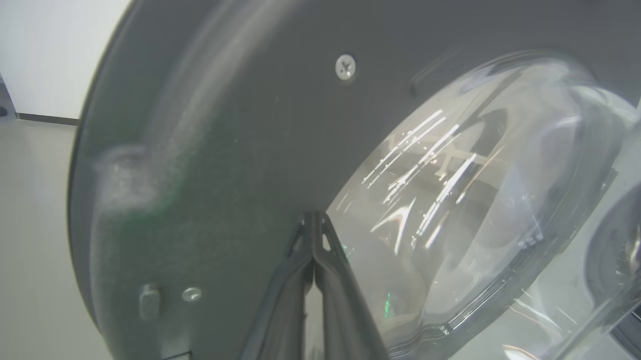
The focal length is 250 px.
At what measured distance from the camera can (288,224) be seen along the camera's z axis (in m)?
0.11
